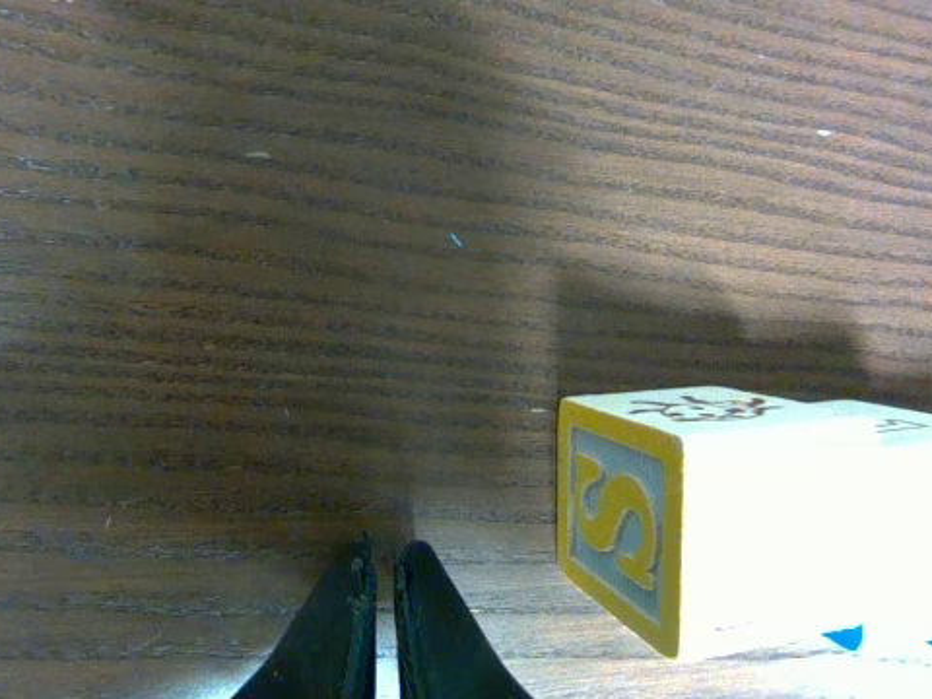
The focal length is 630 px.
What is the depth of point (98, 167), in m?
0.083
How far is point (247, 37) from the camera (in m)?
0.086
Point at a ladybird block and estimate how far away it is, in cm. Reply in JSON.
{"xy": [701, 484], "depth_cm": 7.4}
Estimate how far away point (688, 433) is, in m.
0.076
